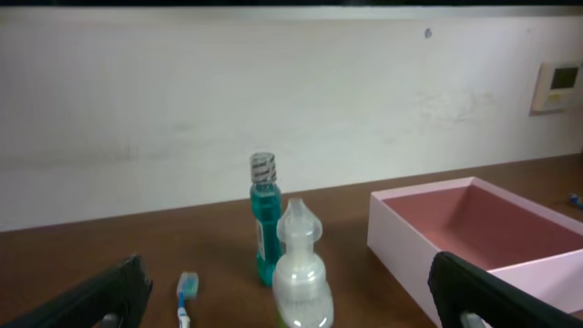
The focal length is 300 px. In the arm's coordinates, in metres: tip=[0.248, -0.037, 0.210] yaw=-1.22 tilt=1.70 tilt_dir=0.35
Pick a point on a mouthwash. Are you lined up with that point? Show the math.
Mouthwash: at (266, 192)
Going straight down, the gripper lands: below the picture
Error right in the picture ~ -0.034 m
Error up in the picture ~ 0.255 m
Picture right, in the arm's axes = (cos(yaw), sin(yaw)) = (cos(-1.22), sin(-1.22)) = (0.344, -0.939)
Picture up, in the arm's axes = (-sin(yaw), cos(yaw)) = (0.939, 0.344)
Move = error right * picture right + error up * picture up = -0.034 * (0.344, -0.939) + 0.255 * (0.939, 0.344) = (0.228, 0.120) m
Target = tip + move = (0.248, -0.037) + (0.228, 0.120) = (0.476, 0.083) m
Distance to move = sqrt(0.228**2 + 0.120**2) = 0.258 m
Lined up (within 0.02 m)? 0.258 >= 0.02, so no
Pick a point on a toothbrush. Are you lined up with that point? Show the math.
Toothbrush: at (187, 288)
Going straight down, the gripper lands: below the picture
Error right in the picture ~ -0.142 m
Error up in the picture ~ 0.231 m
Picture right, in the arm's axes = (cos(yaw), sin(yaw)) = (cos(-1.22), sin(-1.22)) = (0.344, -0.939)
Picture up, in the arm's axes = (-sin(yaw), cos(yaw)) = (0.939, 0.344)
Move = error right * picture right + error up * picture up = -0.142 * (0.344, -0.939) + 0.231 * (0.939, 0.344) = (0.168, 0.213) m
Target = tip + move = (0.248, -0.037) + (0.168, 0.213) = (0.416, 0.176) m
Distance to move = sqrt(0.168**2 + 0.213**2) = 0.271 m
Lined up (within 0.02 m)? 0.271 >= 0.02, so no
